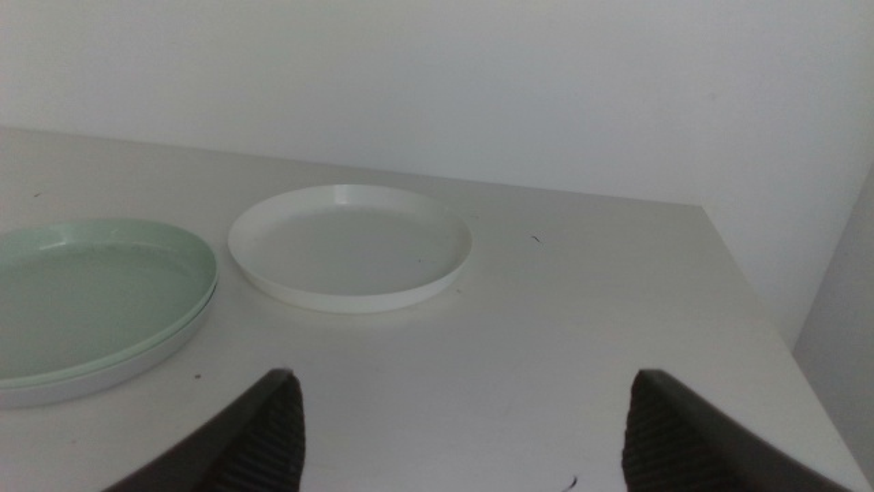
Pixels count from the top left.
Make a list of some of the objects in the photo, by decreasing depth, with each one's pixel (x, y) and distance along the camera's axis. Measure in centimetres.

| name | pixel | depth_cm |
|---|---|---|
| white round tray | [337, 248] | 48.9 |
| light green round tray | [86, 306] | 40.0 |
| white round tray | [59, 390] | 32.7 |

